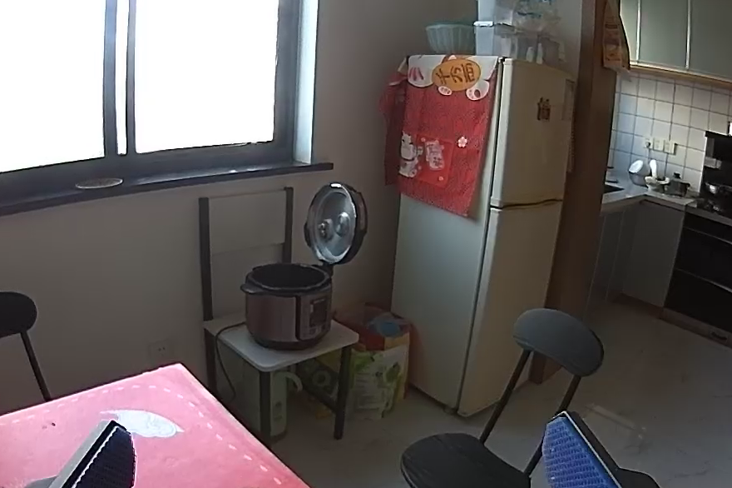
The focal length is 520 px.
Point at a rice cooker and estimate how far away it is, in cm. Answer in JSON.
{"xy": [289, 297], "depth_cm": 149.6}
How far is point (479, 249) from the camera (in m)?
1.747
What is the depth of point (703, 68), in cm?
251.6
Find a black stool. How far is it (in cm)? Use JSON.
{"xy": [455, 474], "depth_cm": 108.1}
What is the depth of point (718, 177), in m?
2.727
